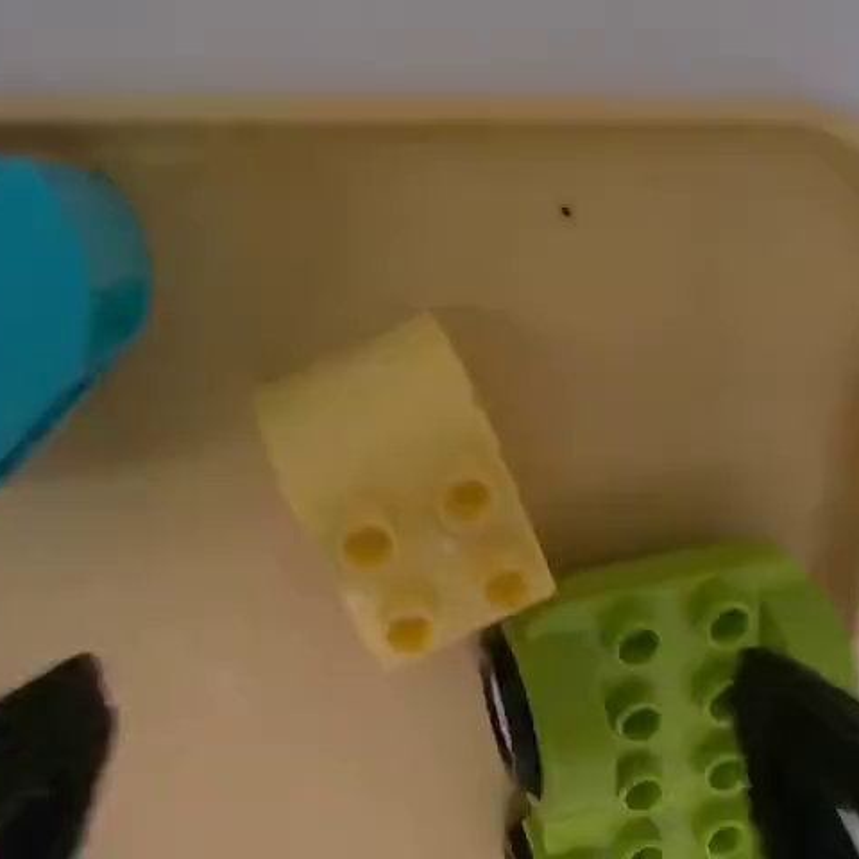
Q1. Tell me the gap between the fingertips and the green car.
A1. 1.7 inches

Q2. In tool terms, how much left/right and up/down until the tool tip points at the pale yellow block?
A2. left 0.2 inches, then up 1.0 inches

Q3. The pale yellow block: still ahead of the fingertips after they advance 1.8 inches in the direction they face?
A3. no

